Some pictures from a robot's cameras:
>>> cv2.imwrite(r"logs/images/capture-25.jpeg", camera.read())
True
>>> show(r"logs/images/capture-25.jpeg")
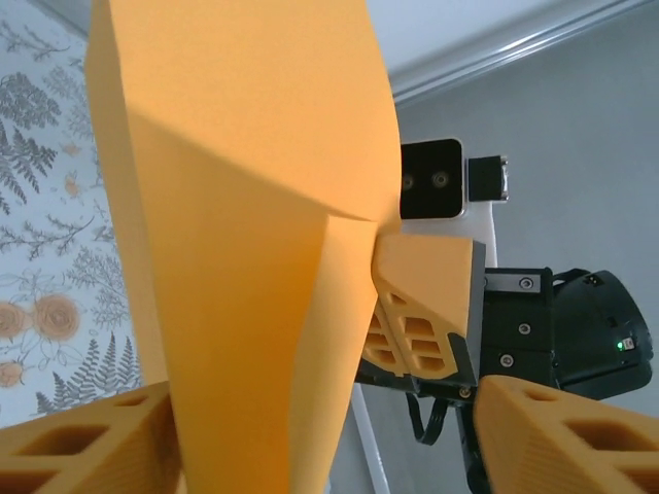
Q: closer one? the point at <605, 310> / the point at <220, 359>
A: point at <220, 359>
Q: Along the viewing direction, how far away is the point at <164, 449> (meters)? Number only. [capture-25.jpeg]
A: 0.081
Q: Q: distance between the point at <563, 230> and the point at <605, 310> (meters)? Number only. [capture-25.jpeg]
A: 0.533
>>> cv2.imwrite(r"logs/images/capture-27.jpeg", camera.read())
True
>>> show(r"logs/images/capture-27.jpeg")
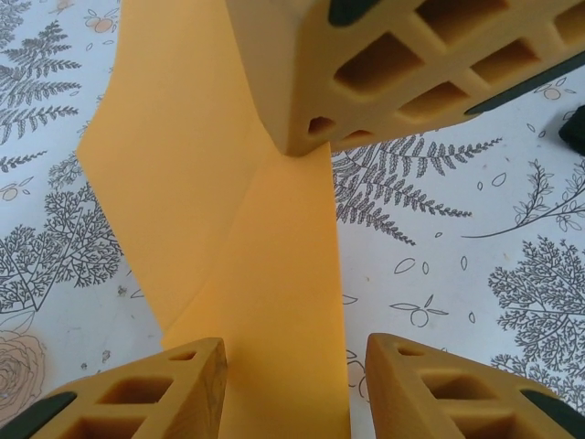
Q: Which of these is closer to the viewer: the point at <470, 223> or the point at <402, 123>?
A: point at <402, 123>
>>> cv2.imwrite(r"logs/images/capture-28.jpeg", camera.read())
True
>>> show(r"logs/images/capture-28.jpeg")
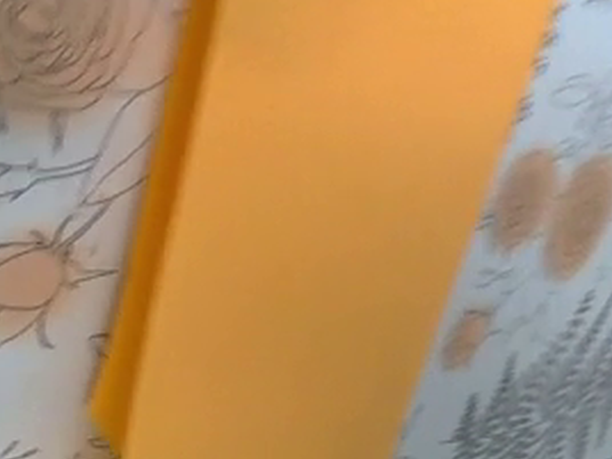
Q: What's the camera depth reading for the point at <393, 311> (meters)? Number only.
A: 0.204
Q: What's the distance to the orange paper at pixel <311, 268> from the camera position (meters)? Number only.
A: 0.176
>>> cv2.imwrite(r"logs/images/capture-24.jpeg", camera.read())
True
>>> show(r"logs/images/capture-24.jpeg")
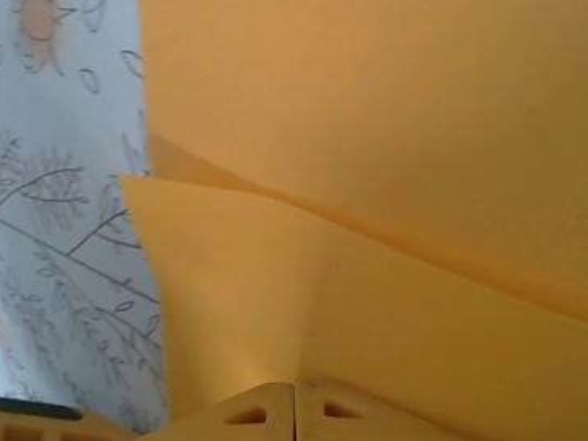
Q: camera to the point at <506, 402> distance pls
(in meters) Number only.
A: 0.074
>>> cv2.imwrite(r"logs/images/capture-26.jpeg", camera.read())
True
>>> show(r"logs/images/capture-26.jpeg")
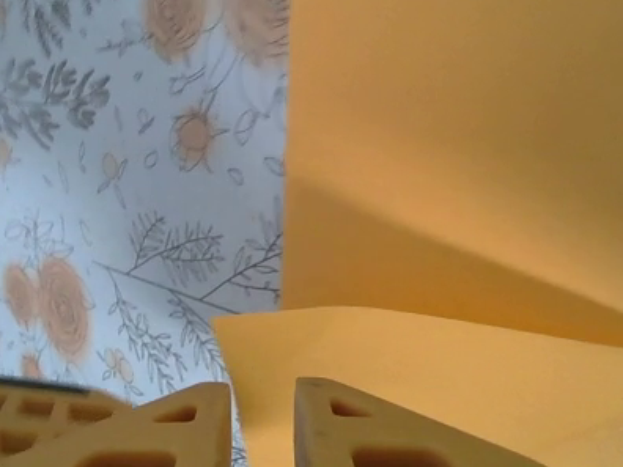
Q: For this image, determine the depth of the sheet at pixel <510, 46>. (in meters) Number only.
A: 0.118
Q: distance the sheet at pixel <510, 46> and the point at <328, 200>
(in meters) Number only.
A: 0.056
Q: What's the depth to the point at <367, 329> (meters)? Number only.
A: 0.153
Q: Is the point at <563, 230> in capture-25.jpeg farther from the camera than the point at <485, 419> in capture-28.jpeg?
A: Yes
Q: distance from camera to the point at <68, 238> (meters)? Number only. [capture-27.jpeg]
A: 0.167
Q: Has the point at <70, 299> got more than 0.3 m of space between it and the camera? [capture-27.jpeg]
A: No
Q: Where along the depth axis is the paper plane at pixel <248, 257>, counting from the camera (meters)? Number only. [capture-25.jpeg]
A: 0.078
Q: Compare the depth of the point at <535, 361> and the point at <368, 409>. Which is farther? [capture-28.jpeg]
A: point at <535, 361>
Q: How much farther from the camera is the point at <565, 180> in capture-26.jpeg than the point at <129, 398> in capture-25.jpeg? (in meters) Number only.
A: 0.036
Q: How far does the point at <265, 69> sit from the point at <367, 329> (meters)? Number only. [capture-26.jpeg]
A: 0.070
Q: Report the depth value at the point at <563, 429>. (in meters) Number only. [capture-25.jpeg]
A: 0.066
